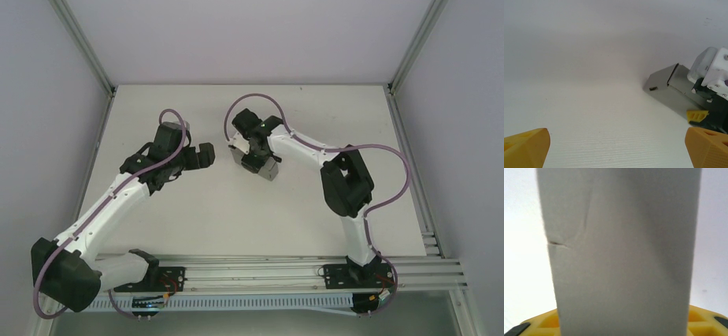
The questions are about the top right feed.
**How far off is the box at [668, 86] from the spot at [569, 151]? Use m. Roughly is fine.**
~0.20 m.

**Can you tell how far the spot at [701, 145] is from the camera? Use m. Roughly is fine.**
~0.08 m.

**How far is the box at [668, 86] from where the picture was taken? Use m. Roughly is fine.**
~0.21 m.

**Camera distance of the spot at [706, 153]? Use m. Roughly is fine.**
~0.07 m.

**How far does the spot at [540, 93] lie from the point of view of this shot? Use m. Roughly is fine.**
~0.25 m.

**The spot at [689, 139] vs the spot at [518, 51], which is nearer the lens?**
The spot at [689, 139].

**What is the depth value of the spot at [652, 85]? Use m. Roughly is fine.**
~0.26 m.

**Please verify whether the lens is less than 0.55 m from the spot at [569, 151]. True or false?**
True.

